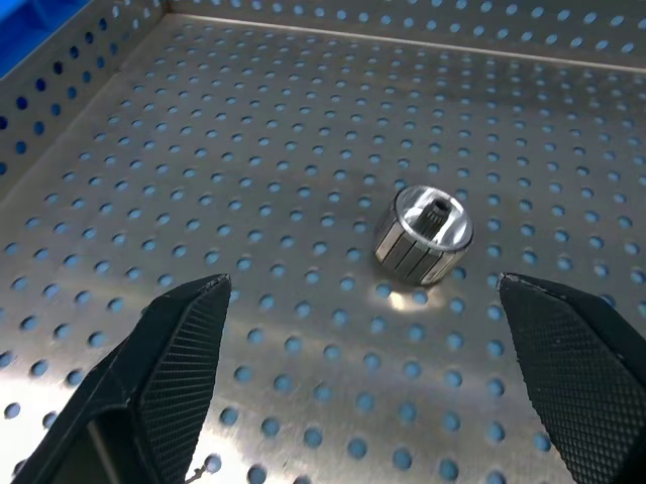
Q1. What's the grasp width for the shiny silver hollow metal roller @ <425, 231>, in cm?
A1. Just about 4.1 centimetres.

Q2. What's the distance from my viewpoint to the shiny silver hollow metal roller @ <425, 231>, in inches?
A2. About 7.7 inches from the camera.

